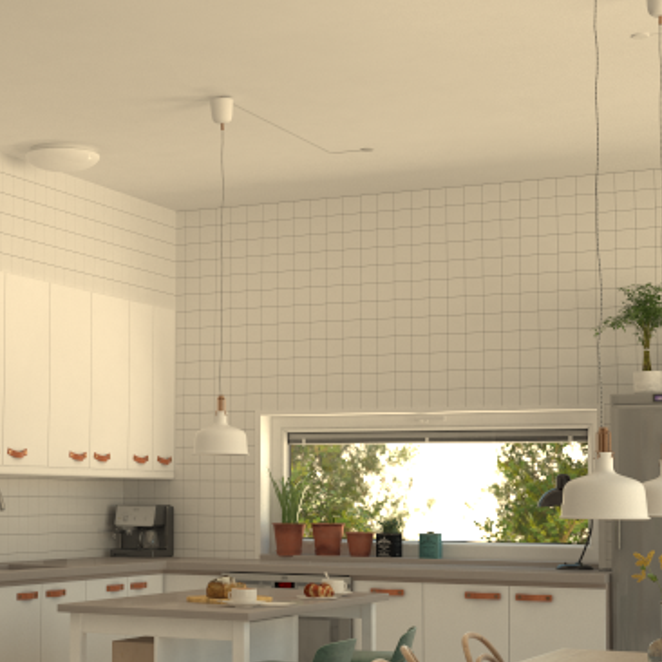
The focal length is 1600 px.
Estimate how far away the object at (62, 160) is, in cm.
756.2
